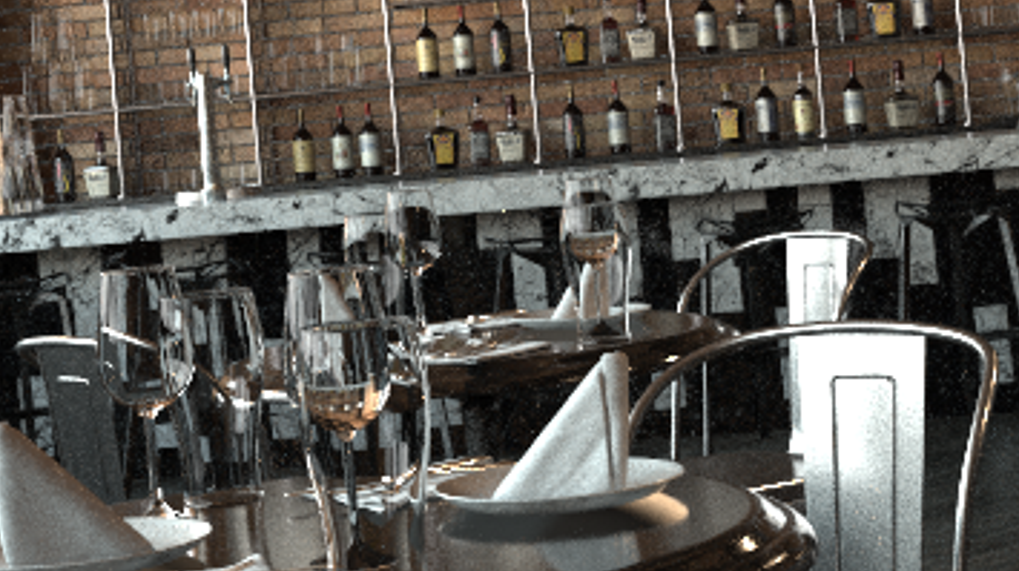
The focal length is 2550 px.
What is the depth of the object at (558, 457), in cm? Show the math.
Edge pixels: (434, 497), (626, 356)
True span ≈ 22.1 cm
Span in pixels = √((626 − 434)² + (497 − 356)²) = 238 px
Distance from the camera = focal length × true span ÷ span in pixels = 2550 × 22.1 ÷ 238 = 236.8 cm
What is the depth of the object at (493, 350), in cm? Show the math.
Edge pixels: (424, 356), (548, 345)
True span ≈ 18.8 cm
Span in pixels = √((548 − 424)² + (356 − 345)²) = 124 px
Distance from the camera = focal length × true span ÷ span in pixels = 2550 × 18.8 ÷ 124 = 386.6 cm
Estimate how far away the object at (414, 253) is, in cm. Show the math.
Edge pixels: (394, 190), (423, 334)
True span ≈ 24.4 cm
Span in pixels = √((423 − 394)² + (334 − 190)²) = 147 px
Distance from the camera = focal length × true span ÷ span in pixels = 2550 × 24.4 ÷ 147 = 423.3 cm
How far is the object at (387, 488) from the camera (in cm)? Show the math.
Edge pixels: (264, 485), (504, 471)
True span ≈ 23.7 cm
Span in pixels = √((504 − 264)² + (485 − 471)²) = 240 px
Distance from the camera = focal length × true span ÷ span in pixels = 2550 × 23.7 ÷ 240 = 251.8 cm
